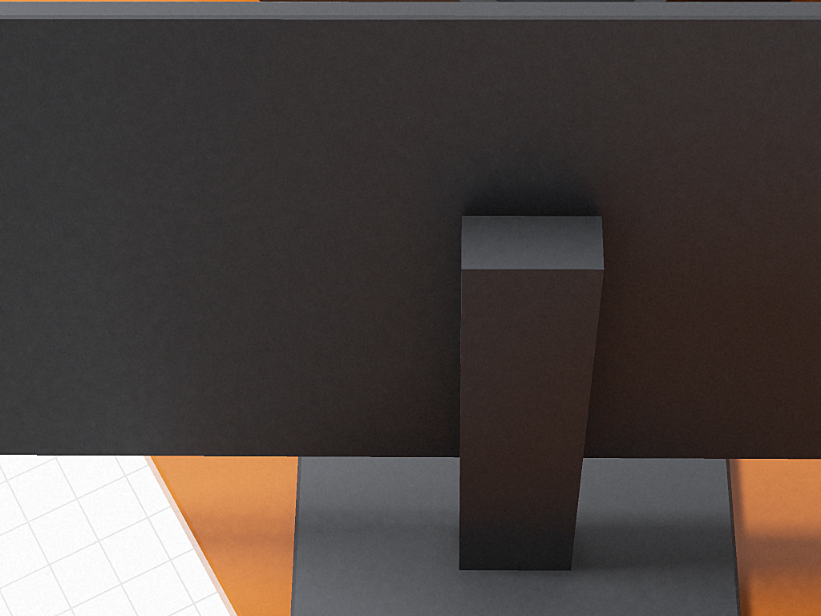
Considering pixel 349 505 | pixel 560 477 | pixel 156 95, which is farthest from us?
pixel 349 505

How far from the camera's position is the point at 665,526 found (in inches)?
41.81

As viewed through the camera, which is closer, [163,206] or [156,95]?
[156,95]

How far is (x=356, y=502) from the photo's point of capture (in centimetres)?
107.2

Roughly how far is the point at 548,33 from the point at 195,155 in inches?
5.88

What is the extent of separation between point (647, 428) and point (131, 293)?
25.1 centimetres

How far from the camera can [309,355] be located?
36.65 inches

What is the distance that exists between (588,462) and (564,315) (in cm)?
24.5

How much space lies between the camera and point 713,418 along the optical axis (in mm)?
973

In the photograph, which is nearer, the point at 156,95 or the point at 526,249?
the point at 156,95

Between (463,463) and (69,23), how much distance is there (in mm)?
308

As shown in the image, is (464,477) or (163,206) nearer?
(163,206)

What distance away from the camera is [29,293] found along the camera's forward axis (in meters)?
0.892

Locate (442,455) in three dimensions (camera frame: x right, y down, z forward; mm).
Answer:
(15, 70, 1006)

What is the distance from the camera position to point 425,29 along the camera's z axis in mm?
743

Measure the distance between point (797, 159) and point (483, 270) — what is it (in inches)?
4.99

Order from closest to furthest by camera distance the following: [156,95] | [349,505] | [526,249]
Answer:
[156,95], [526,249], [349,505]

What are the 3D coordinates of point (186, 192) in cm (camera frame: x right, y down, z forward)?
(-8.7, -4.5, 82.8)

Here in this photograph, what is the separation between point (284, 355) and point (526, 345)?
0.120 m

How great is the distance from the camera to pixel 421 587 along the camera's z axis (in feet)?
3.432

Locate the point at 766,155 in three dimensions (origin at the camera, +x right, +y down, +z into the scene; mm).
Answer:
(134, -58, 802)

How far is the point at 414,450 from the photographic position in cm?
100.3

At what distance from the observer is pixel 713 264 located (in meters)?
0.865
